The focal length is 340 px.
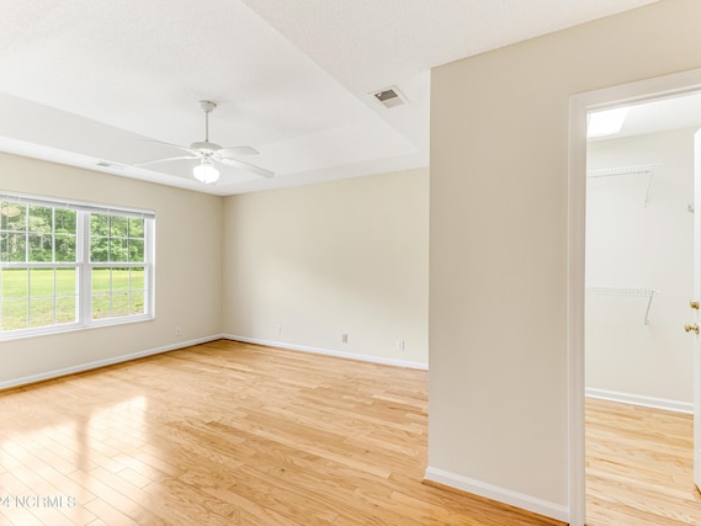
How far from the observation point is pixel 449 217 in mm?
1969

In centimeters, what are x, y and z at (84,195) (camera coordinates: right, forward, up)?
(-328, 428, 84)

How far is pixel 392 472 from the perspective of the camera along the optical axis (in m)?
2.11

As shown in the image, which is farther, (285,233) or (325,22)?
(285,233)

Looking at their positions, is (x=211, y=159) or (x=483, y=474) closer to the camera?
(x=483, y=474)

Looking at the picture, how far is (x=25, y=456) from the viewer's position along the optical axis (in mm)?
2362

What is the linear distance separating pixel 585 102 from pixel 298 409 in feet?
9.94

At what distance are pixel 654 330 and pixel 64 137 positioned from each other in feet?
19.2

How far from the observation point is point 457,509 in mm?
1770

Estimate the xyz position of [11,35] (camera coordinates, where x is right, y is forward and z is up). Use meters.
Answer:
(-1.62, 1.67, 1.09)

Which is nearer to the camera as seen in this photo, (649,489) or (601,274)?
(649,489)

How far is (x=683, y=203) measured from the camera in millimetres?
2817

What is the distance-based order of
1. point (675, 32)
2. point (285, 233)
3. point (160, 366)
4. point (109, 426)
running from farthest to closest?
point (285, 233), point (160, 366), point (109, 426), point (675, 32)

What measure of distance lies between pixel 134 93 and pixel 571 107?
3.14m

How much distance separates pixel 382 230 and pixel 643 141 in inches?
109

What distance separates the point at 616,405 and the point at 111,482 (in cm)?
392

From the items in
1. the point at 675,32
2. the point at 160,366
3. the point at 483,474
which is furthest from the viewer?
the point at 160,366

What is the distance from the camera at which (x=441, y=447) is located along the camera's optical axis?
1.98 meters

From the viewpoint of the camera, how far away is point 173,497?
1.93m

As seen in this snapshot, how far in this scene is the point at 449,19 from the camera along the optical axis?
1606 millimetres

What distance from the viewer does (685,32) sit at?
1423 mm

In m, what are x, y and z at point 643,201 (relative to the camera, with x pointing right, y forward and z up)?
(2.64, 2.95, 0.55)

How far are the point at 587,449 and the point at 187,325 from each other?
17.5ft
